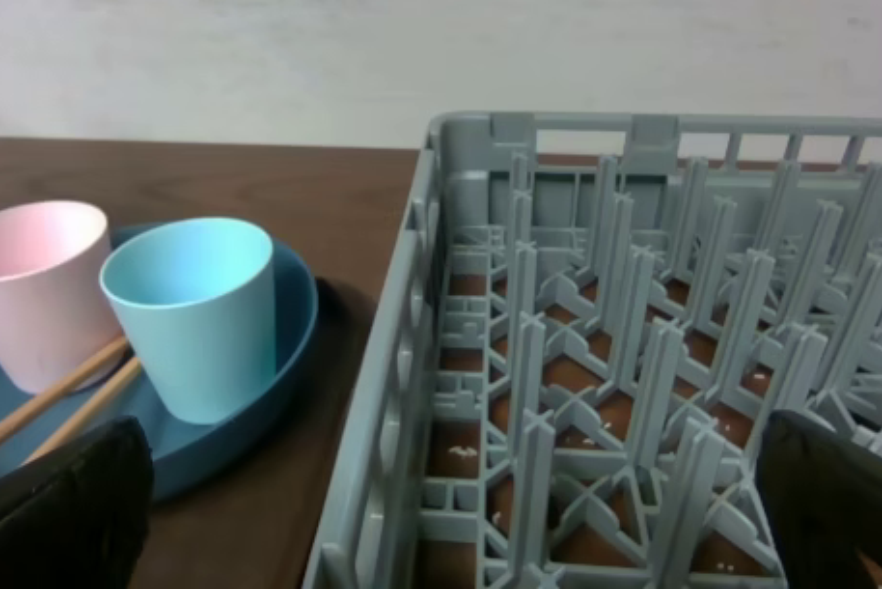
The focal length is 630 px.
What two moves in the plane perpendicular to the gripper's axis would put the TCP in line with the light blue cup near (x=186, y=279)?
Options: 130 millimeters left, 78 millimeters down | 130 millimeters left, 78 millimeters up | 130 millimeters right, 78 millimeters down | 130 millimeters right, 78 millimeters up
130 millimeters left, 78 millimeters down
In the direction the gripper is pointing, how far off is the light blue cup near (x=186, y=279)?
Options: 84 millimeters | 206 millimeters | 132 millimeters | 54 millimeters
206 millimeters
